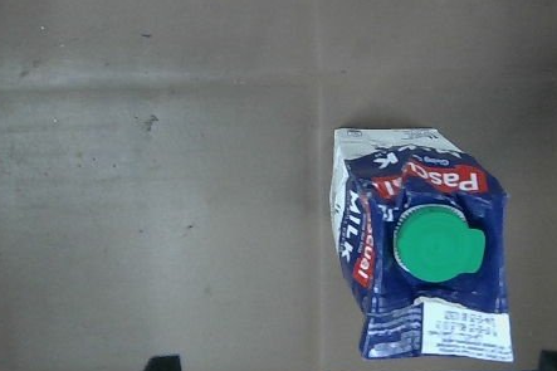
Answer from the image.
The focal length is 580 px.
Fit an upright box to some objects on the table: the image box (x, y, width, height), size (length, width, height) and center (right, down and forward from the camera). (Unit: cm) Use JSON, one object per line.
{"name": "blue milk pouch", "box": [331, 128, 182, 234], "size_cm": [8.3, 7.1, 19.6], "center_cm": [6.6, 1.2, 33.4]}

